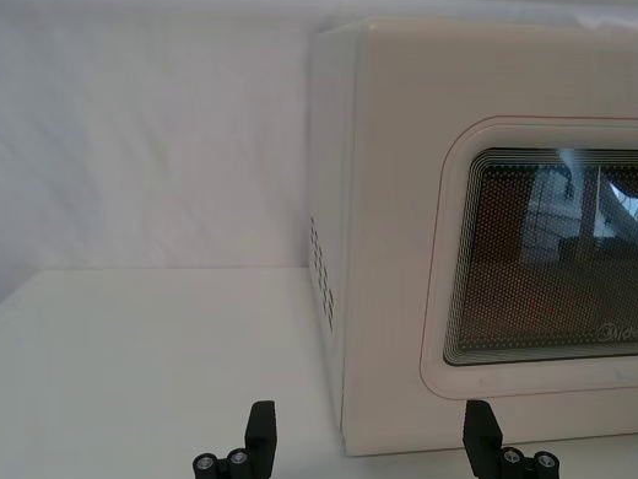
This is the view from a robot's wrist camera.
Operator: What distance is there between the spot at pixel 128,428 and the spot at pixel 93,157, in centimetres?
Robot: 29.7
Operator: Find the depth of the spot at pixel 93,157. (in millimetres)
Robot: 513
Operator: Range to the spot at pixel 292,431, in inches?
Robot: 13.0
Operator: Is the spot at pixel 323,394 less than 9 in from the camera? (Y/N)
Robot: N
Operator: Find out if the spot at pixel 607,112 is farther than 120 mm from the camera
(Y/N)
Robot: Y
